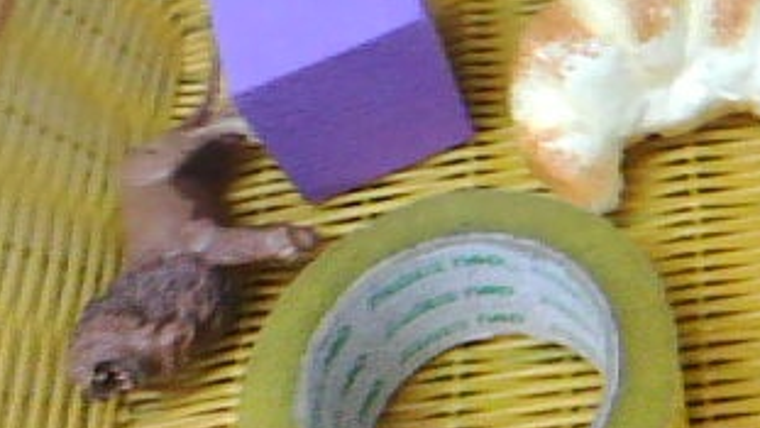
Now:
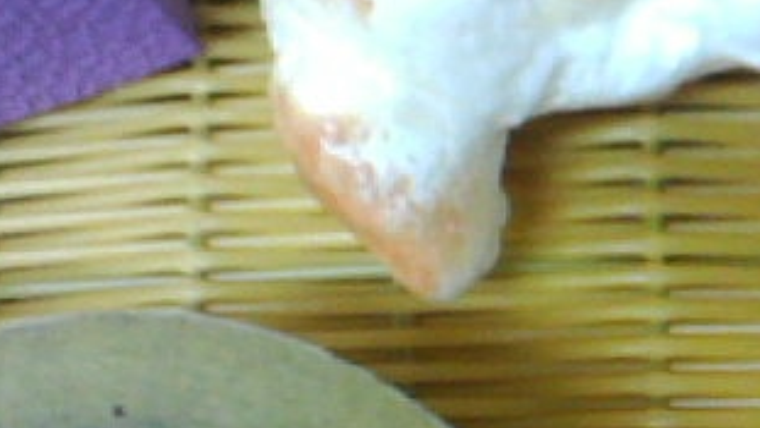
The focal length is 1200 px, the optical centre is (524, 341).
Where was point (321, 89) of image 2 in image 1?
[540, 118]
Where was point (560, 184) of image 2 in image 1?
[649, 181]
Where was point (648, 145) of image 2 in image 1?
[691, 159]
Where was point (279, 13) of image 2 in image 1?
[521, 94]
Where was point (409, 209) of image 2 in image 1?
[578, 168]
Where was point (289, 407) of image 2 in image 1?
[535, 218]
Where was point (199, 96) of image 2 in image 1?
[471, 158]
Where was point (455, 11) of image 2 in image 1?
[598, 78]
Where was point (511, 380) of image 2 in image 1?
hidden
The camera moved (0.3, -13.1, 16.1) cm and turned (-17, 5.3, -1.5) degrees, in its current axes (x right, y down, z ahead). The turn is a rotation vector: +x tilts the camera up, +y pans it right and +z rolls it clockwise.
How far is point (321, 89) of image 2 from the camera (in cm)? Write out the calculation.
Match in image 1: (540, 118)
Lens distortion: small
Corrected for the turn = (540, 118) rotated by (17, -5.3, 1.5) degrees = (435, -287)
Disparity in y = -287 − 89 = -376 px
Pixels from centre = -287 − 341 = -628 px
Depth = (focal length × move down − pixels from centre × move ahead) / disparity = (1200 × (-13.1) − (-628) × 16.1) / (-376) = (-15720 − (-10110.8)) / (-376) = -5609.2 / (-376) = 14.9 cm
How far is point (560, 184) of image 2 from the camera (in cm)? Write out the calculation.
Match in image 1: (649, 181)
Lens distortion: small
Corrected for the turn = (649, 181) rotated by (17, -5.3, 1.5) degrees = (552, -204)
Disparity in y = -204 − 184 = -388 px
Pixels from centre = -204 − 341 = -545 px
Depth = (focal length × move down − pixels from centre × move ahead) / disparity = (1200 × (-13.1) − (-545) × 16.1) / (-388) = (-15720 − (-8774.5)) / (-388) = -6945.5 / (-388) = 17.9 cm
